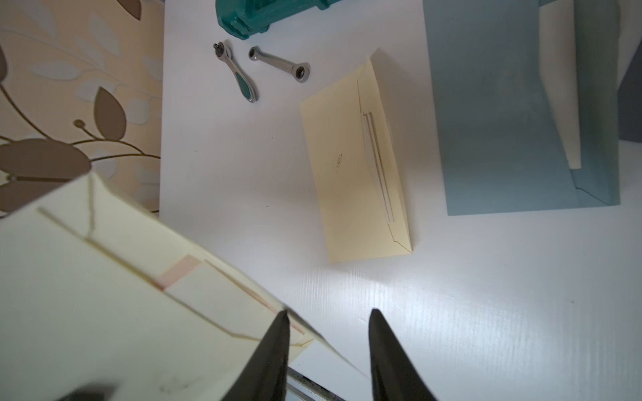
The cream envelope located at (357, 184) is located 201 millimeters from the end effector's fingertips.
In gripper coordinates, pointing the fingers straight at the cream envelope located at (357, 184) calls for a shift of 38 millimeters to the right and 25 millimeters down.
